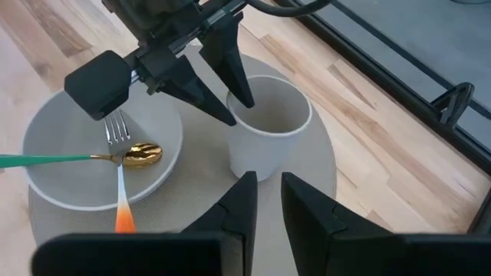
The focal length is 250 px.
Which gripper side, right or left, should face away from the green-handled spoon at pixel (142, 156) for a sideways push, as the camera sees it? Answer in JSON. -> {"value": "right"}
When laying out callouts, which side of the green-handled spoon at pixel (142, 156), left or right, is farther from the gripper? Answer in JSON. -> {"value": "left"}
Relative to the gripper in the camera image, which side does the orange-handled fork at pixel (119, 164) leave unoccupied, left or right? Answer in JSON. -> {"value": "right"}
